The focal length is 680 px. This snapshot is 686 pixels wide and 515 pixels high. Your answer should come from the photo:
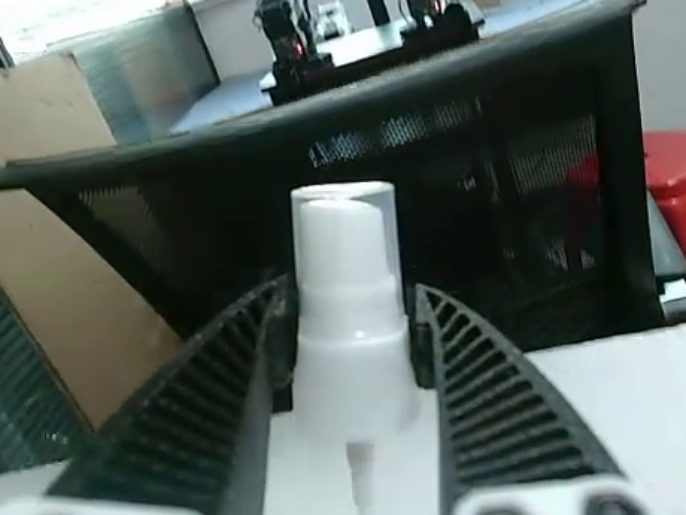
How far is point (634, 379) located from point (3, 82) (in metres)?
0.923

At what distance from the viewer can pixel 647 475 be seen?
362 mm

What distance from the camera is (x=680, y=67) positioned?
1.879 metres

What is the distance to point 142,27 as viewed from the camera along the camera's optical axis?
149.7 cm

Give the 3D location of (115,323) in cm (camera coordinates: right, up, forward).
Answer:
(-35.2, -10.1, 108.0)

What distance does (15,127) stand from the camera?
0.976m

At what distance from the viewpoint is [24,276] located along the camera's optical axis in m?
0.967

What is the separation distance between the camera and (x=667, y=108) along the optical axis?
6.325ft

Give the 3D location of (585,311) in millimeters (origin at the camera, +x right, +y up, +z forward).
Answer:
(199, -44, 554)

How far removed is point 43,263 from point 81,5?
25.51 inches

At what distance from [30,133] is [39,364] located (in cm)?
32.9

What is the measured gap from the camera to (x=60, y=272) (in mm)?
1008

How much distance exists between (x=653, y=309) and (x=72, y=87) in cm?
91.0

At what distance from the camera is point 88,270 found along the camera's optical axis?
41.16 inches

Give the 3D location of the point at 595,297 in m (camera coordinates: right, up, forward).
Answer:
(0.205, -0.033, 0.546)

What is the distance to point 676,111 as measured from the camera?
1.931m
